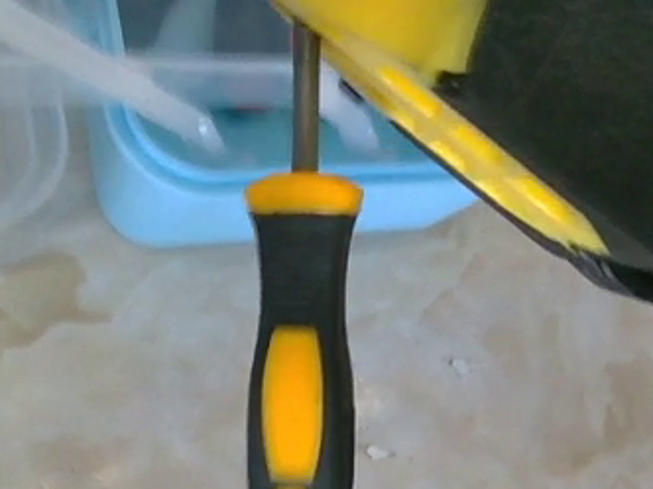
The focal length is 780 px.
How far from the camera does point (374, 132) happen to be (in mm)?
219

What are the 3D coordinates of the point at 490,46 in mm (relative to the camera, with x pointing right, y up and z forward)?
(19, 22, 90)

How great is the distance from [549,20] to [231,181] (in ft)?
0.406

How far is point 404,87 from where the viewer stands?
10.9 centimetres

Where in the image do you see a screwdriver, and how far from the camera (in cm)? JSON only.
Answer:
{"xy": [301, 374], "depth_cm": 11.1}

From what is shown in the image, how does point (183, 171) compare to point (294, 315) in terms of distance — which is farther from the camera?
point (183, 171)

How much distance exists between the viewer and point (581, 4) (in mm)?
90

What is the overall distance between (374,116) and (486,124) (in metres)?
0.132

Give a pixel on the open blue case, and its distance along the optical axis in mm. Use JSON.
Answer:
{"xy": [176, 209], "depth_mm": 217}

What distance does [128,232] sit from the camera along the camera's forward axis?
0.820 ft

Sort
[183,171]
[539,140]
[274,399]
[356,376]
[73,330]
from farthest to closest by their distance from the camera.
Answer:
[356,376]
[73,330]
[183,171]
[274,399]
[539,140]

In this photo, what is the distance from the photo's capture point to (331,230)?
113 millimetres

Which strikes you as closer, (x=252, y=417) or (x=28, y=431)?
(x=252, y=417)

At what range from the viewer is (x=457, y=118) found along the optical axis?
102 millimetres

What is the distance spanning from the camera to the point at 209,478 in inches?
9.63

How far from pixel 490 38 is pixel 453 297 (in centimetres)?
22.5

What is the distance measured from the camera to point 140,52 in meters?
0.271

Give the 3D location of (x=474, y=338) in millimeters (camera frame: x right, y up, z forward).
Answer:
(59, -38, 307)
